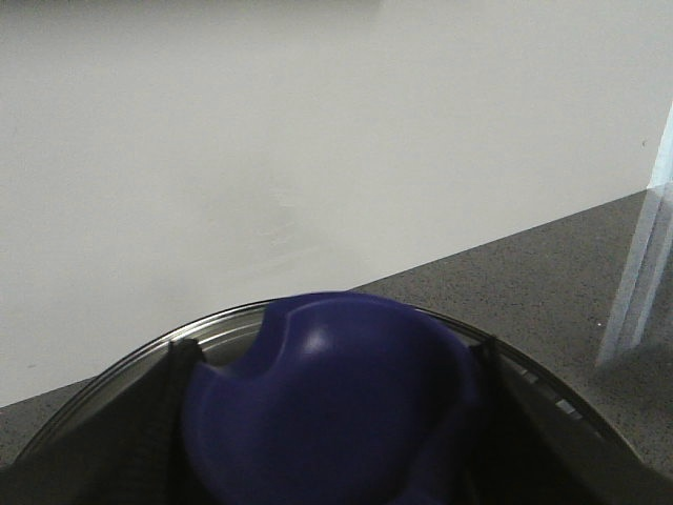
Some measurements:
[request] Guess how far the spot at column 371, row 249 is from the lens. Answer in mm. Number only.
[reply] 474
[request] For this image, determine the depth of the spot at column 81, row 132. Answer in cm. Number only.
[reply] 31.9
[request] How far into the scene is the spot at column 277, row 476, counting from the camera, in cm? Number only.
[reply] 9.7
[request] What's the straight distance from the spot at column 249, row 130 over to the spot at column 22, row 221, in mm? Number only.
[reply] 155
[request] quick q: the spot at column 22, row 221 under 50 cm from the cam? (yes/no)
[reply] yes
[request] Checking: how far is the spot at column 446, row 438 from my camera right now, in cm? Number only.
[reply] 9.6
